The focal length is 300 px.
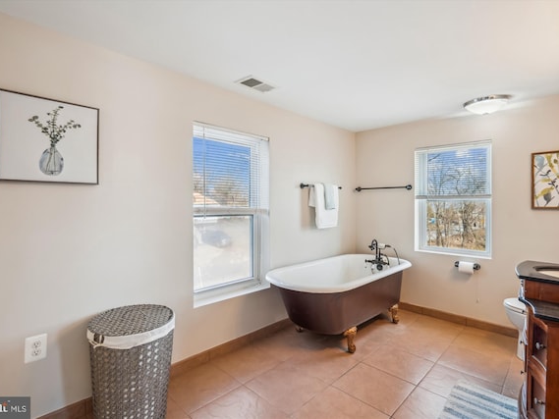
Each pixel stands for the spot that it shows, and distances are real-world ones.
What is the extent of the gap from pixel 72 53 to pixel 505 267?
154 inches

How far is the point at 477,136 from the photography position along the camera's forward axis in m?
3.04

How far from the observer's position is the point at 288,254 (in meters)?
3.07

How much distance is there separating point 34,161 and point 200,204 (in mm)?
1085

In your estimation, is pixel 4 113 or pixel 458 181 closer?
pixel 4 113

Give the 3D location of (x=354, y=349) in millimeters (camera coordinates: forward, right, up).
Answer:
(2534, 638, -1203)

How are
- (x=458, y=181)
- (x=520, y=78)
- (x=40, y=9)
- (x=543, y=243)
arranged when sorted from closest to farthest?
(x=40, y=9)
(x=520, y=78)
(x=543, y=243)
(x=458, y=181)

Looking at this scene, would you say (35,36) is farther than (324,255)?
No

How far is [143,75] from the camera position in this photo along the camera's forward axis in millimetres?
2014

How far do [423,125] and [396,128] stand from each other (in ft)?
1.04

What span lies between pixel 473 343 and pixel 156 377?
8.79 ft

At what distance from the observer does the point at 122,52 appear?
6.23 feet

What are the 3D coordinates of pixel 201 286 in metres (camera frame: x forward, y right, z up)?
(2.49, -0.66, -0.65)

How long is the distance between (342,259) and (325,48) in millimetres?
2387

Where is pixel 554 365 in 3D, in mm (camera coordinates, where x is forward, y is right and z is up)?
(1287, 1189, -676)

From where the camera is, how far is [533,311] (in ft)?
4.43

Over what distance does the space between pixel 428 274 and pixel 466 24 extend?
2.58m

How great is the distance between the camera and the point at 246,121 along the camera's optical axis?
2.65 meters

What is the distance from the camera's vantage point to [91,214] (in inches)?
70.5

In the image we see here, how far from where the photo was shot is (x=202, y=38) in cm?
175

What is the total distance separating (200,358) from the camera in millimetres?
2311

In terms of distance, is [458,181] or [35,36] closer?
[35,36]

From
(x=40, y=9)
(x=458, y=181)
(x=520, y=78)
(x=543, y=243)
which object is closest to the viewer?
(x=40, y=9)
